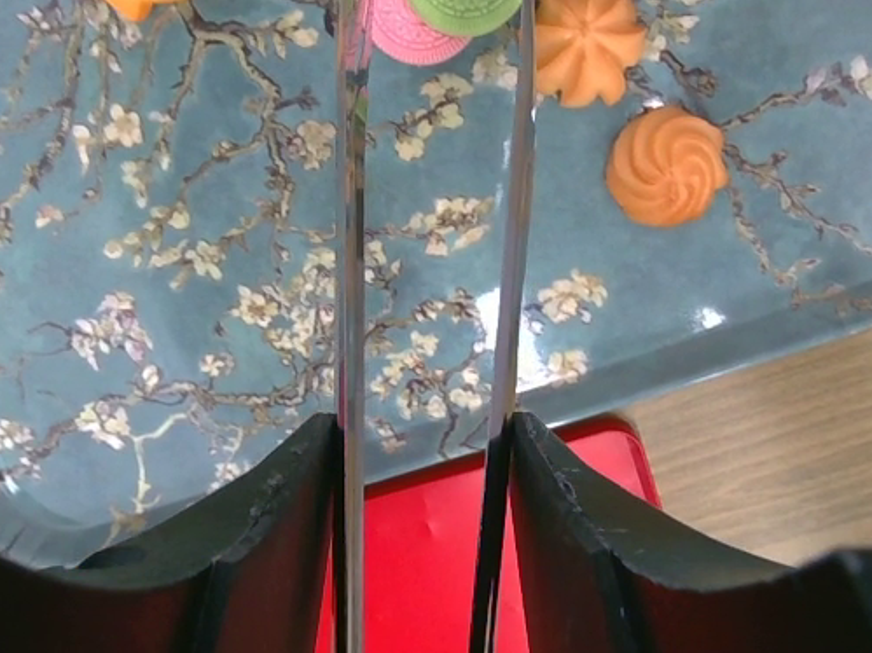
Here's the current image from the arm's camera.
Which direction, left or right, aligns the end effector with the orange cookie at (x=589, y=32)?
A. left
B. right
B. right
What is the Euclidean distance from the gripper fingertips to the blue flowered tray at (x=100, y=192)?
A. 8.9 cm
B. 19.3 cm
B. 19.3 cm
Does the extended centerline of the gripper come within 3.7 cm of the orange swirl at (x=666, y=171)?
A. No
B. Yes
A. No
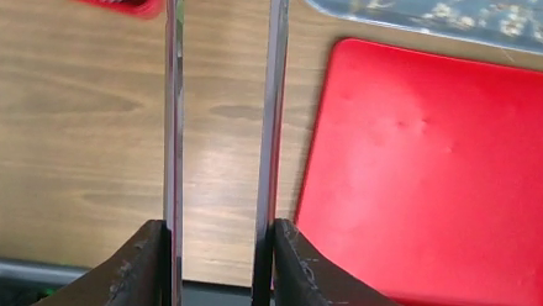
Which direction, left or right, aligns the end effector with the red square lid?
A. right
B. left
A. right
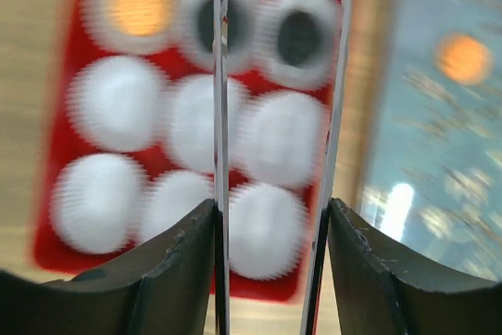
Which direction, left or right, aligns the end effector with the orange cookie at (x=463, y=58)?
A. left
B. right
B. right
